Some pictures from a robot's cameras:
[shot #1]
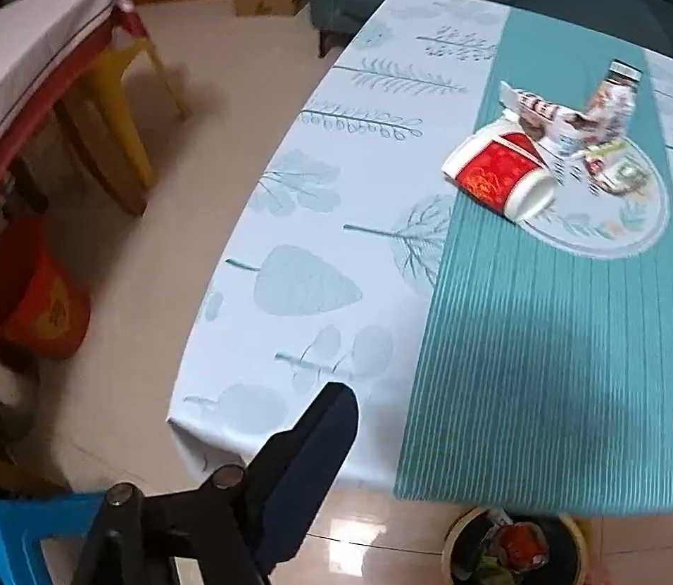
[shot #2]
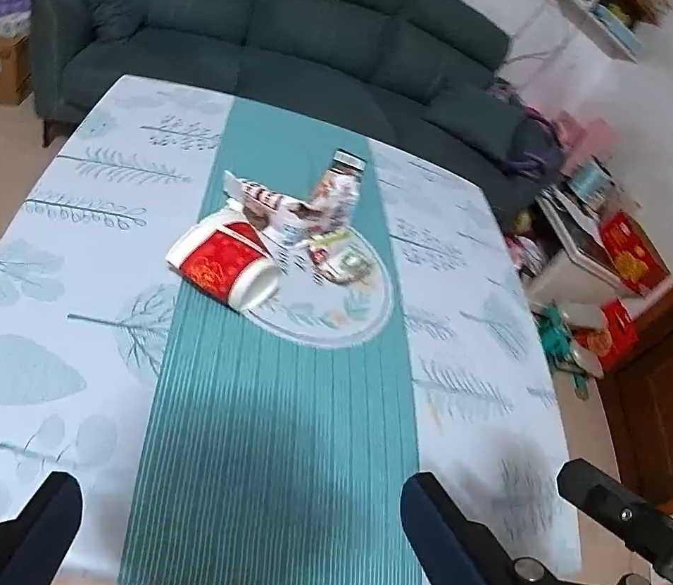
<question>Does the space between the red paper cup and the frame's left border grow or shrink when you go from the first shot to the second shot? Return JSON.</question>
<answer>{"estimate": "shrink"}</answer>
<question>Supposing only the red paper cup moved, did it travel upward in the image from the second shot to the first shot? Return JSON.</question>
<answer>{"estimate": "yes"}</answer>
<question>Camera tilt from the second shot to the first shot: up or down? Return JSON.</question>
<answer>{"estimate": "down"}</answer>
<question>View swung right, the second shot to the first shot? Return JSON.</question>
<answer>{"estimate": "no"}</answer>
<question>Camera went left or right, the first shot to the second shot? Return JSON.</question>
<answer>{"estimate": "right"}</answer>
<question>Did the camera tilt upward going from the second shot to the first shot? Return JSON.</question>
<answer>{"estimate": "no"}</answer>
